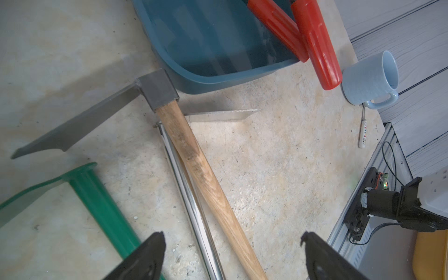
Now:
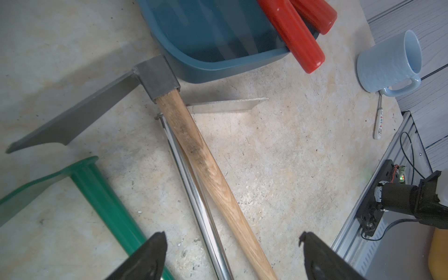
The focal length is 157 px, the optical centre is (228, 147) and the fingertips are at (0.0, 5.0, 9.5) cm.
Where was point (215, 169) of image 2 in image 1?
[211, 175]
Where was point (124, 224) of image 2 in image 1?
[121, 229]
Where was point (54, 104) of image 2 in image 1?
[55, 111]
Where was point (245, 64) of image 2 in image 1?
[240, 78]
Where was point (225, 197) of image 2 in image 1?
[220, 202]
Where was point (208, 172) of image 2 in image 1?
[204, 178]
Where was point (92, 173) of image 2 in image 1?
[90, 179]
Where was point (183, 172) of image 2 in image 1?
[179, 178]
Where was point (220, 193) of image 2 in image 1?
[215, 198]
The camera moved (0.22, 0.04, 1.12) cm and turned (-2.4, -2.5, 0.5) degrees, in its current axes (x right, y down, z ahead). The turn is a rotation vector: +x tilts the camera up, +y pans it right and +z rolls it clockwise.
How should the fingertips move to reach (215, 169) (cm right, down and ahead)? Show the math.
Match in image 1: (211, 175)
Lens distortion: small
With the camera's turn undone = (211, 175) rotated by (2.4, 2.5, -0.5) degrees = (218, 168)
Shift in x = 218 - 215 = 3 px, too small to triangulate
Depth ≈ 17.9 cm
Right of the camera = (x - centre x) · depth / focal length = (215 - 228) · 17.9 / 157 = -1.5 cm
Down from the camera = (y - centre y) · depth / focal length = (169 - 147) · 17.9 / 157 = 2.5 cm
Offset = (right, down, depth) - fingertips = (-1.5, 2.5, 17.9) - (0.0, 5.0, 9.5) = (-1.5, -2.5, 8.4) cm
Between the fingers? no
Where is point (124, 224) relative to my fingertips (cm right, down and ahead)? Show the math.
Match in image 1: (121, 229)
Lens distortion: small
With the camera's turn undone = (121, 229) rotated by (2.4, 2.5, -0.5) degrees = (133, 220)
Shift in x = 133 - 124 = 9 px, too small to triangulate
Depth ≈ 16.1 cm
Right of the camera ≈ -10.8 cm
Down from the camera ≈ 7.4 cm
Offset = (right, down, depth) - fingertips = (-10.8, 7.4, 16.1) - (0.0, 5.0, 9.5) = (-10.8, 2.4, 6.6) cm
Between the fingers? no
